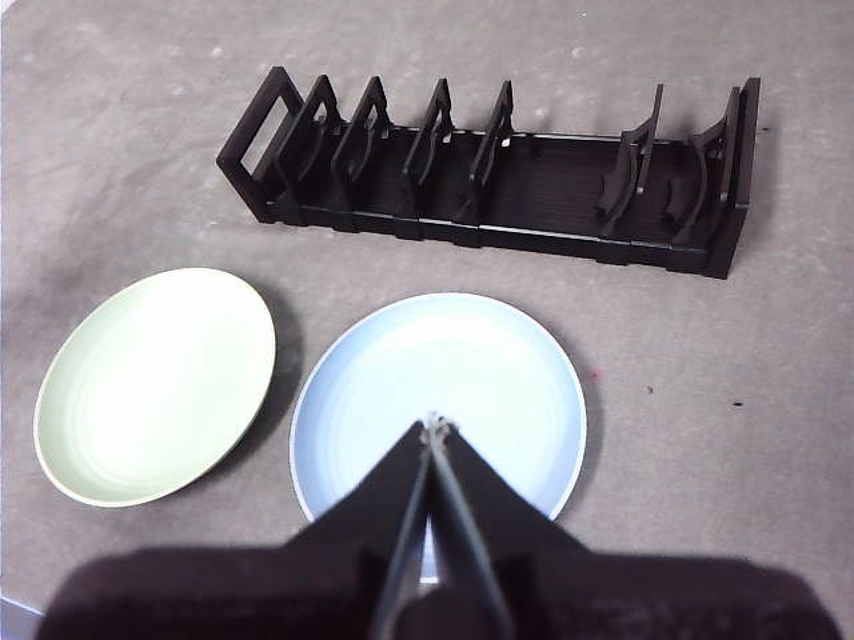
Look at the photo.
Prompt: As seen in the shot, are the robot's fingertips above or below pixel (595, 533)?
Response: above

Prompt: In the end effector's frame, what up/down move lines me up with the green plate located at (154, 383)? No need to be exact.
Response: 6 inches down

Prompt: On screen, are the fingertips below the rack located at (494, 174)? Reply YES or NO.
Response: YES

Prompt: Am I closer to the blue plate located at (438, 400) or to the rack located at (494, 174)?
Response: the blue plate

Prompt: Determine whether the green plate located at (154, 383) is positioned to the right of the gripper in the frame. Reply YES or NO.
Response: NO

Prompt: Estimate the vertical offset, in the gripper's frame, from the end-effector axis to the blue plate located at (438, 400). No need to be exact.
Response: 6 inches down

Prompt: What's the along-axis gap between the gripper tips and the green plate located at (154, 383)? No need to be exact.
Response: 13 inches

